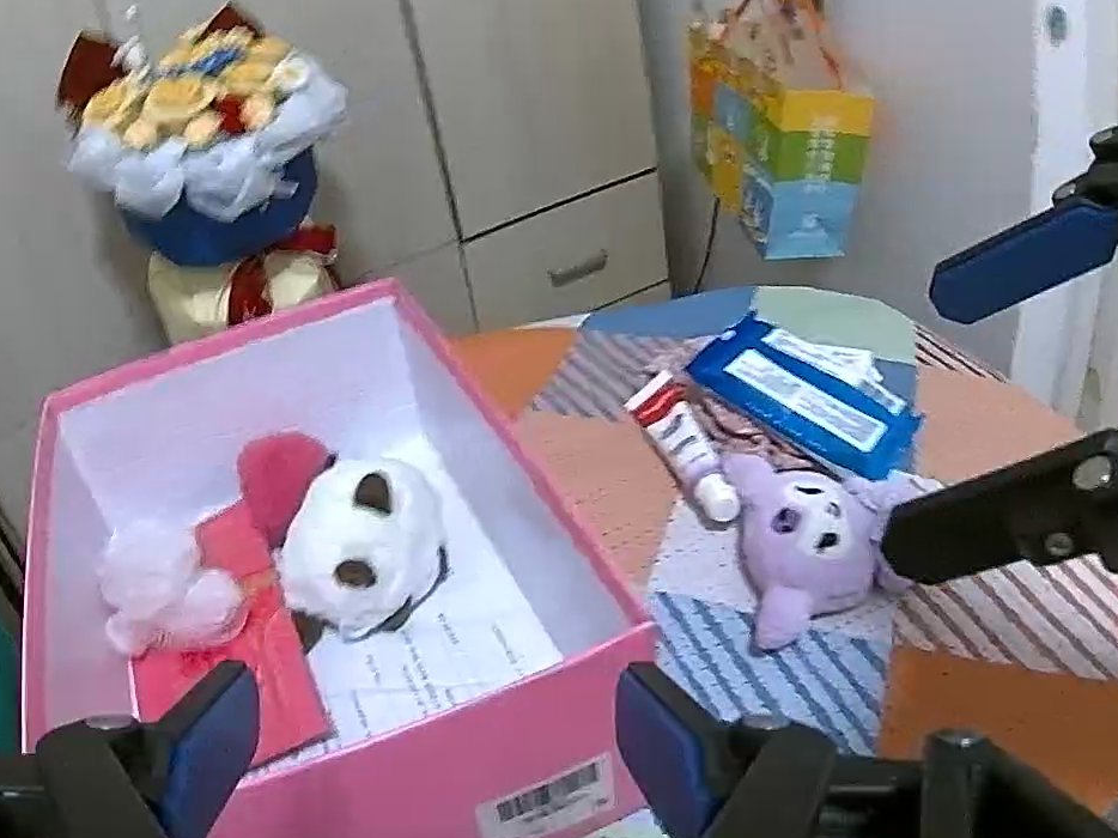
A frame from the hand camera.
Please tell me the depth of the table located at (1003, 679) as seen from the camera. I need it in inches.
12.7 inches

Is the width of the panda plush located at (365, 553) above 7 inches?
No

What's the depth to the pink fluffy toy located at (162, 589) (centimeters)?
38.8 centimeters

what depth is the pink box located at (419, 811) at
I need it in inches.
10.5 inches

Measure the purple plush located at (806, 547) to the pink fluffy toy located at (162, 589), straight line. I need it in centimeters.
28.8 centimeters

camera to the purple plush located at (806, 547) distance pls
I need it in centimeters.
37.2 centimeters

